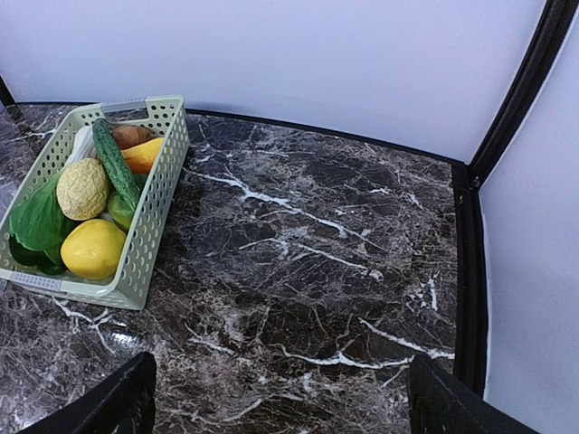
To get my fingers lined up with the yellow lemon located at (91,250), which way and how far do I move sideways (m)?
0.204 m to the left

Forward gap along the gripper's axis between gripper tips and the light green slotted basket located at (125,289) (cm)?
14.1 cm

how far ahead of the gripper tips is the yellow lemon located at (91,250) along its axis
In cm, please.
18.3 cm

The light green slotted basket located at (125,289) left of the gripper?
Yes

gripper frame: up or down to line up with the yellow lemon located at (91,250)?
Down

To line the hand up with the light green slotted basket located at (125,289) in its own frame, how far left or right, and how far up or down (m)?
0.145 m to the left / 0.084 m down

